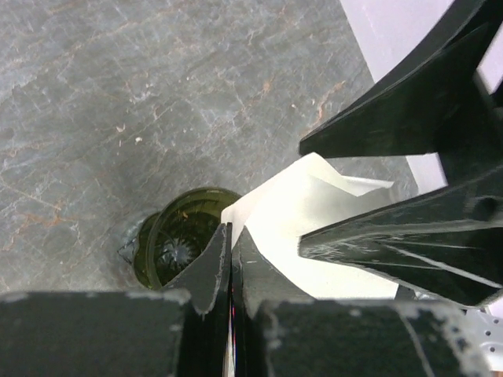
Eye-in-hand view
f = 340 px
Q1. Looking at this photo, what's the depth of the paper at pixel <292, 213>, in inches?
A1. 6.3 inches from the camera.

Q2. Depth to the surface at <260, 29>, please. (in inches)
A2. Depth: 21.9 inches.

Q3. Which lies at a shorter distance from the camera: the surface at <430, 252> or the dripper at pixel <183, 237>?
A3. The surface at <430, 252> is closer.

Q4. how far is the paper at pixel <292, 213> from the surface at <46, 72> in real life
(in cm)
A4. 36.3 centimetres

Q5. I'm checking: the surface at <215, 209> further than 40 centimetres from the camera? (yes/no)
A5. No

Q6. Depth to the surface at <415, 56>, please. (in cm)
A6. I'd say 16.2 centimetres.

